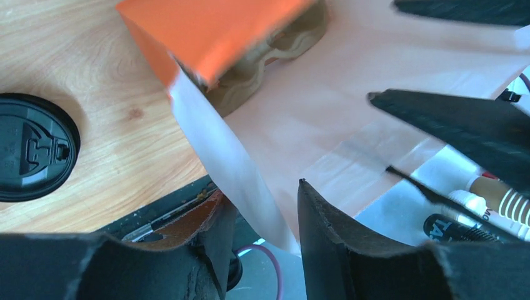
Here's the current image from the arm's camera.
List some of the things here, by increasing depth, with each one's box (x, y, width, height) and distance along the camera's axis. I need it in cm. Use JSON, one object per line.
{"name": "black plastic cup lid", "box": [0, 94, 81, 108], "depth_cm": 24.9}
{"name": "black marker", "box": [424, 214, 75, 28], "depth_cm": 66.4}

